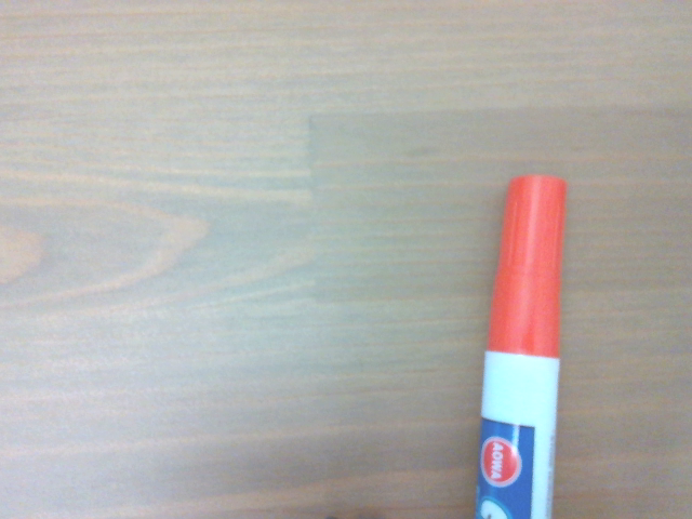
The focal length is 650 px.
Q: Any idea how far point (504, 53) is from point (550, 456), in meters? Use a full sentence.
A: The 3D distance between point (504, 53) and point (550, 456) comes to 0.097 m.
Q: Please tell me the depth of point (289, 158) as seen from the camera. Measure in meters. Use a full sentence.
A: Relative to the camera, point (289, 158) sits at a depth of 0.160 m.
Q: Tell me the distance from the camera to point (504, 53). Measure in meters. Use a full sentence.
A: By my estimate, point (504, 53) is 0.165 m from the camera.
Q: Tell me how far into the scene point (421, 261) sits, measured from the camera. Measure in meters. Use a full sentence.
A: From the viewpoint of this photo, point (421, 261) is 0.159 m away.
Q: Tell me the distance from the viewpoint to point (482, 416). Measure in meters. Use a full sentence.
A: The estimated depth of point (482, 416) from the camera is 0.149 m.
